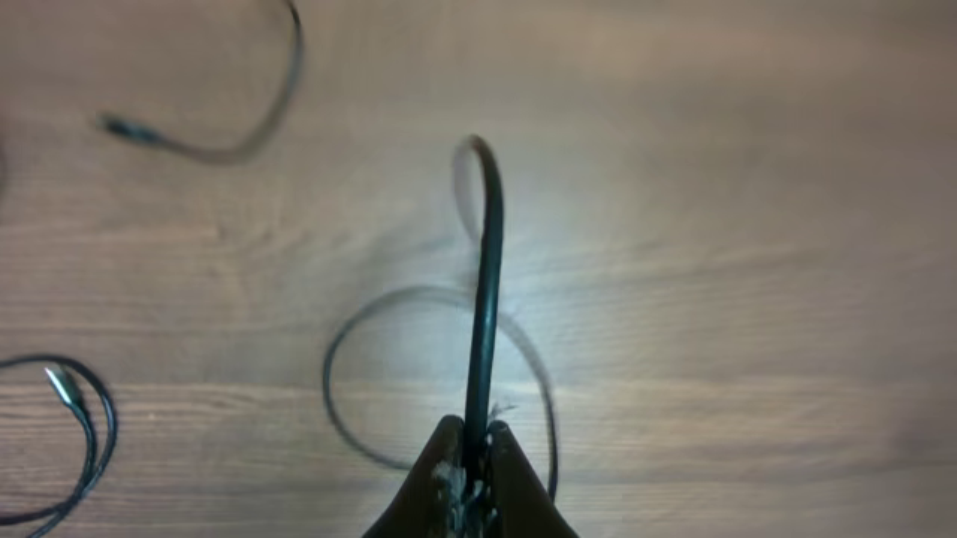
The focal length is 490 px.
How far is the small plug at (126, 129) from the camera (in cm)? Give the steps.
Physical size: about 5.0 cm
Edges: (97, 120), (160, 141)
Size in pixels = sqrt((160 - 97)^2 + (141 - 120)^2) = 66 px
Distance from the camera = focal length * physical size / size in pixels = 490 * 5.0 / 66 = 37.1 cm
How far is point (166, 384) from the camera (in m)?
0.36
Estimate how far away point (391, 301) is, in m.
0.40
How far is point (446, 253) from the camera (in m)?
0.41
